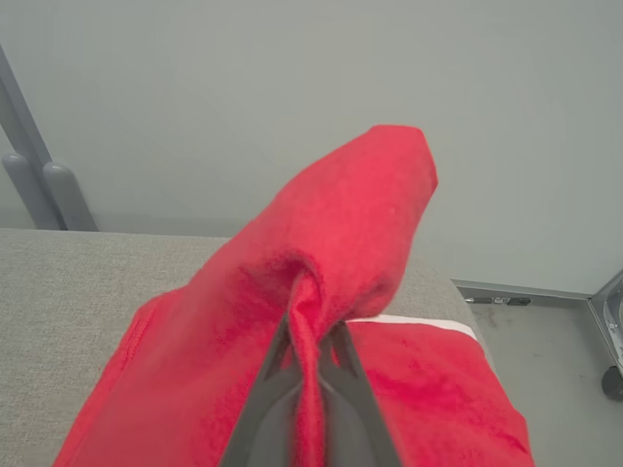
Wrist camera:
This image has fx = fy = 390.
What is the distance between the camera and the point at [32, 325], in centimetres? about 25.3 cm
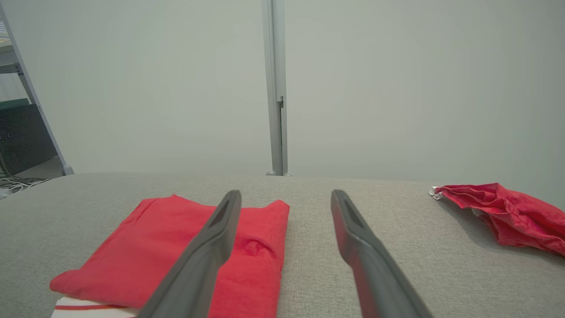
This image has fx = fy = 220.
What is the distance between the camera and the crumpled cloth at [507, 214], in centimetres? about 24.0 cm
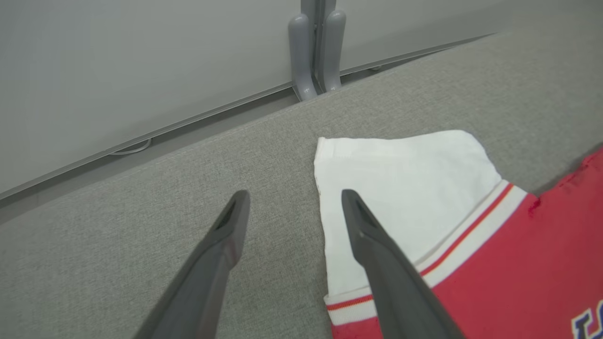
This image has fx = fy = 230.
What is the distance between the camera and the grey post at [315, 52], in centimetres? about 50.6 cm
